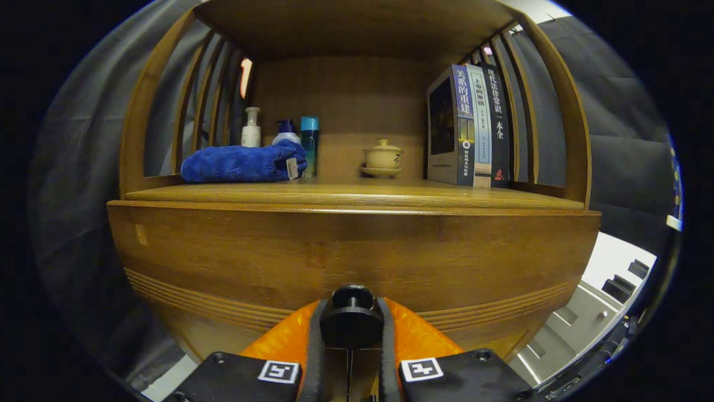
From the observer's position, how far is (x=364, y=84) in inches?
21.23

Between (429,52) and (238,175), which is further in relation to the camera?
(429,52)

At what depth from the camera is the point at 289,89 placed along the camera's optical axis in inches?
21.32

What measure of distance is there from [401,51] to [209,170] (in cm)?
57.8

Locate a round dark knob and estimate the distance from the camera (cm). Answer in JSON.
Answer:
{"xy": [351, 315], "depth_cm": 10.2}

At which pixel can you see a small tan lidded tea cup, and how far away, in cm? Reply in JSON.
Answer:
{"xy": [381, 155], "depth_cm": 45.0}

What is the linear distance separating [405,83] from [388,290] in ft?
1.963

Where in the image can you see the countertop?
(353, 194)

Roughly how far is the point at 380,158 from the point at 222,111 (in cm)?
37.6

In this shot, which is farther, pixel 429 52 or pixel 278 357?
pixel 429 52

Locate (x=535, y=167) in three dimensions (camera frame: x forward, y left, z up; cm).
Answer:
(28.0, -28.8, 6.7)

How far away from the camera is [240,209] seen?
149mm

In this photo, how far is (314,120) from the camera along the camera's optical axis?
0.483 metres

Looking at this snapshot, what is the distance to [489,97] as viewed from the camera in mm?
325

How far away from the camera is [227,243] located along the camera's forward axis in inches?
5.98

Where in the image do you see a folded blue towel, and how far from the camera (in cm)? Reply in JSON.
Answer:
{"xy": [242, 164], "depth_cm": 29.1}

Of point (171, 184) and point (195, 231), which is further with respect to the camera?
point (171, 184)

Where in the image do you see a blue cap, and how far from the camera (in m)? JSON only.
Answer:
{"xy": [285, 133], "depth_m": 0.488}

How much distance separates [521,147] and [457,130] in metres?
0.126

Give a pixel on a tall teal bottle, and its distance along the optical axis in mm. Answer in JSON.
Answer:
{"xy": [309, 144], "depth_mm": 496}

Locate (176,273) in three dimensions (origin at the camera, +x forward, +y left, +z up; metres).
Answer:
(0.156, 0.175, -0.077)

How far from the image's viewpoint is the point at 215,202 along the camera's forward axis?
15.0cm

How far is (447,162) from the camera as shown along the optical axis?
0.393m
